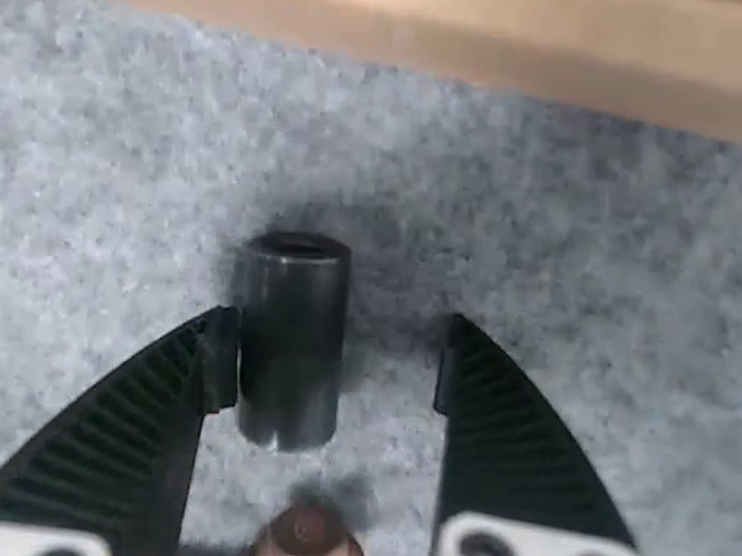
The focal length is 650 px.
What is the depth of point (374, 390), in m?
0.12
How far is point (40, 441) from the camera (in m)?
0.09
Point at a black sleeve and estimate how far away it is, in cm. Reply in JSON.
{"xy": [290, 335], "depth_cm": 10.6}
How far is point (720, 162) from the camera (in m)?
0.12
